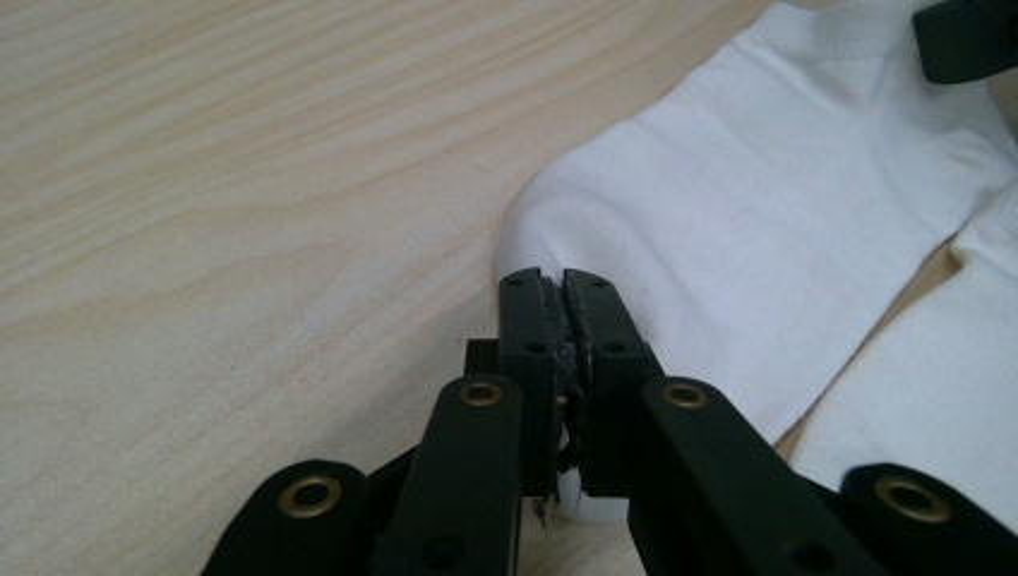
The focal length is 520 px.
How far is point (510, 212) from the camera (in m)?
0.129
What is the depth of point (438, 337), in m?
0.113
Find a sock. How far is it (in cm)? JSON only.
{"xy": [762, 202], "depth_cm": 13.8}
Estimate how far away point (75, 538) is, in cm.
8.8
